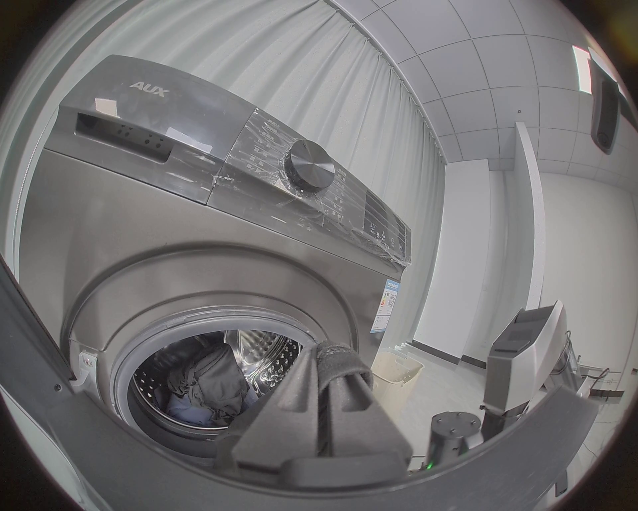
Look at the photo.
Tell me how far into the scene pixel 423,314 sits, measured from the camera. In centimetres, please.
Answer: 201.8 centimeters
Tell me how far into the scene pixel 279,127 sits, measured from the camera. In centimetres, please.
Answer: 16.4 centimeters
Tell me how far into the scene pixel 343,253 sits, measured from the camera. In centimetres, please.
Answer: 23.6 centimeters
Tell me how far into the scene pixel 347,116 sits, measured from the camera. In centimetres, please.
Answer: 91.5 centimeters
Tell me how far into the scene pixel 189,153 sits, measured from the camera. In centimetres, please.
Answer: 11.0 centimeters
